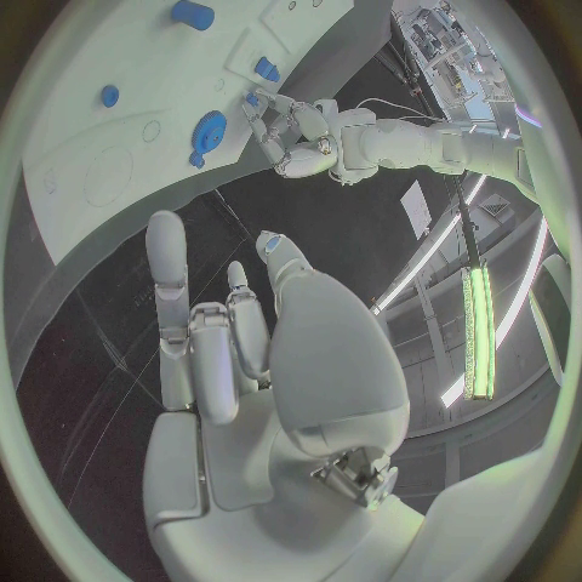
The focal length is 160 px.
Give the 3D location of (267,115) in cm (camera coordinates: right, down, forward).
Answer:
(-4.1, -31.7, 28.9)

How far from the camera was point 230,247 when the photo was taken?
2.944 feet

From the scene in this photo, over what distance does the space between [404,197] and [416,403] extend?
2.316 metres

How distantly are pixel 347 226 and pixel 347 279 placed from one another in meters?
0.305

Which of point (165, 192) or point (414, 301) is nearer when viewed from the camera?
point (165, 192)

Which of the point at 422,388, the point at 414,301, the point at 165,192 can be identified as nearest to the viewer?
the point at 165,192

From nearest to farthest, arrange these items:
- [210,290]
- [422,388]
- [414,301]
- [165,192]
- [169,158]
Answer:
[169,158] < [165,192] < [210,290] < [422,388] < [414,301]

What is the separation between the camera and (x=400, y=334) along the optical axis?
239.0 centimetres

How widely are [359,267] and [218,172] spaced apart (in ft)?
3.256

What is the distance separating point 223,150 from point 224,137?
35 millimetres

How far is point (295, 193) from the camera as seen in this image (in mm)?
855

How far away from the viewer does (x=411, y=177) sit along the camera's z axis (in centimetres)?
81.7

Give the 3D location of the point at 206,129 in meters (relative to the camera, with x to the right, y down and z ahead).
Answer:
(-0.114, -0.187, 0.176)

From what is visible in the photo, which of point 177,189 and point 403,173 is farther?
point 403,173

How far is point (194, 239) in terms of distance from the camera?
2.440ft

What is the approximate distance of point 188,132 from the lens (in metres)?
0.165

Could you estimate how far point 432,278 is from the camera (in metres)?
2.236

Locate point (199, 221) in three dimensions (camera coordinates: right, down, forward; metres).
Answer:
(-0.455, -0.293, 0.769)

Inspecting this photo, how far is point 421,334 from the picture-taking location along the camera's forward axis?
209.9 cm

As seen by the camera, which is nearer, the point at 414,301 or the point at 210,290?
the point at 210,290

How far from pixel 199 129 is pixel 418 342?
3.174 meters

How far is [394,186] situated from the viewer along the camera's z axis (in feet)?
2.815

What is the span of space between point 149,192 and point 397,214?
4.127ft
